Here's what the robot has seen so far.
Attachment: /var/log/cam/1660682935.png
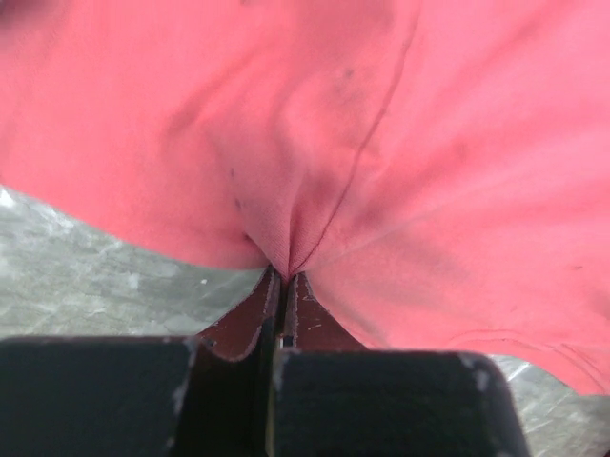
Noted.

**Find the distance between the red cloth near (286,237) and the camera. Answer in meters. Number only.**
0.189

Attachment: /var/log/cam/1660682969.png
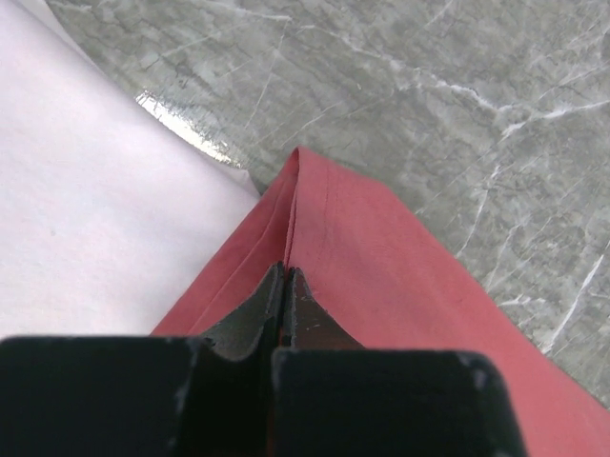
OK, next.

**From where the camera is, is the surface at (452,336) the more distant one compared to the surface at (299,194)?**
yes

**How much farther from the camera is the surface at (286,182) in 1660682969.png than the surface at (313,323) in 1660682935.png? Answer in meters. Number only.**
0.125

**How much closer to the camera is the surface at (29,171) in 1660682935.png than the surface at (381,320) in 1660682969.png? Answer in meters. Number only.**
0.064

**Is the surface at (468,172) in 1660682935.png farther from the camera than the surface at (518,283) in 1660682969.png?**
no

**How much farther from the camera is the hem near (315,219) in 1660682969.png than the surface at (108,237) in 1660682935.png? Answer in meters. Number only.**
0.033

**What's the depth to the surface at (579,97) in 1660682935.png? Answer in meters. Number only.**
0.210

